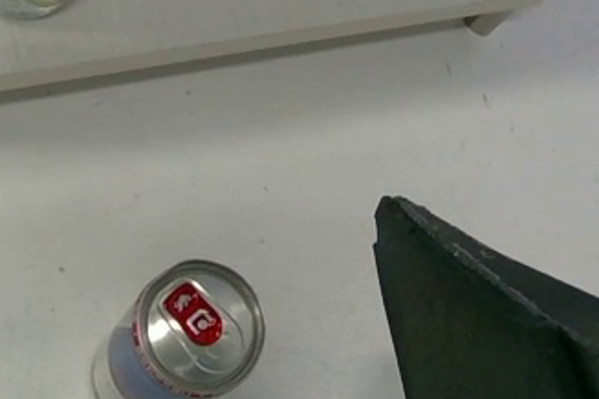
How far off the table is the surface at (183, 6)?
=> About 65 millimeters
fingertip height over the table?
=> About 265 millimeters
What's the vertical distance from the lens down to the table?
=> About 402 millimeters
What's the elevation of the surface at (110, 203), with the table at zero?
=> About 0 millimeters
